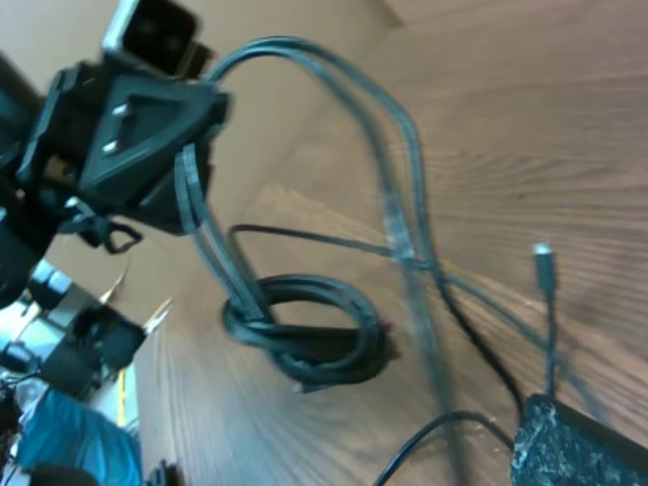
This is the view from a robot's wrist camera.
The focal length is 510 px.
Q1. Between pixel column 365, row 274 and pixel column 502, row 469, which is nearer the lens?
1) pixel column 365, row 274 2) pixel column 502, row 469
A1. 2)

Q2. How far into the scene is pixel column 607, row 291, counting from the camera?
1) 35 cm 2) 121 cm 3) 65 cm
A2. 1)

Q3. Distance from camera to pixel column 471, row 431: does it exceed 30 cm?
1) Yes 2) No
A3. 1)

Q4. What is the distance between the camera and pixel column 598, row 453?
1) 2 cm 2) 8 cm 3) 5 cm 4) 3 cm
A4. 2)

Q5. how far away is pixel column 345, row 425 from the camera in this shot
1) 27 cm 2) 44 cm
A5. 2)

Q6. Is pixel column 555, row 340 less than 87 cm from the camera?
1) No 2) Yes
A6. 2)

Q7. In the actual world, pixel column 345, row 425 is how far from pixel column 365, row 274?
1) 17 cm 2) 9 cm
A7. 1)

